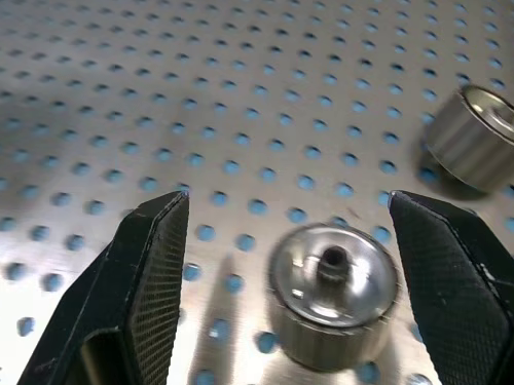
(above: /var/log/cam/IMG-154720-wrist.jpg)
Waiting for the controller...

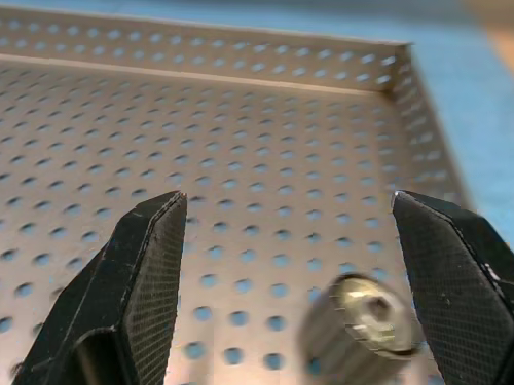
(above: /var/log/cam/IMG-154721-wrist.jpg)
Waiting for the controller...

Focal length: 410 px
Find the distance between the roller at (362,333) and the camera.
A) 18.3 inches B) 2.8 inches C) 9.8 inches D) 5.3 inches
D)
